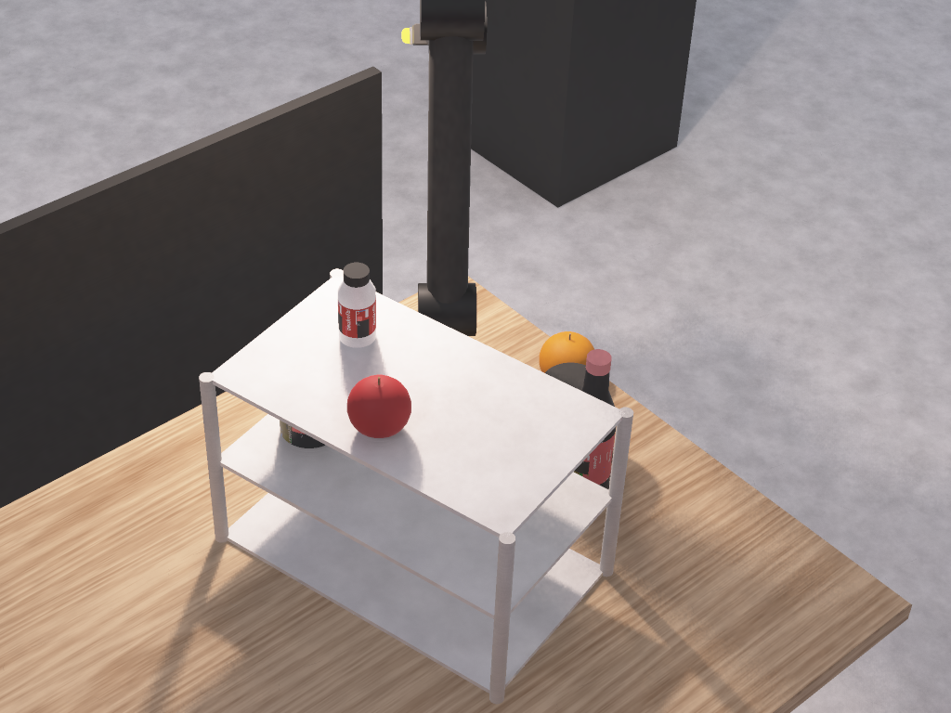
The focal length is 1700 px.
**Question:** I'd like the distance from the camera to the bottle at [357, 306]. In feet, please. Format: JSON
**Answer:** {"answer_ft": 6.4}

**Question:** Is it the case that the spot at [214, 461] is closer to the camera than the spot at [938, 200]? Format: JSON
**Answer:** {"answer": true}

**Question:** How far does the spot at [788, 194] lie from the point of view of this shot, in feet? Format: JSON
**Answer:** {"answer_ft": 12.3}

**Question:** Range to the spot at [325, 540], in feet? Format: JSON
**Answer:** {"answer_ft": 6.9}

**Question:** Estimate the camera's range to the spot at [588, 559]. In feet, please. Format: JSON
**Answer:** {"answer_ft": 6.9}

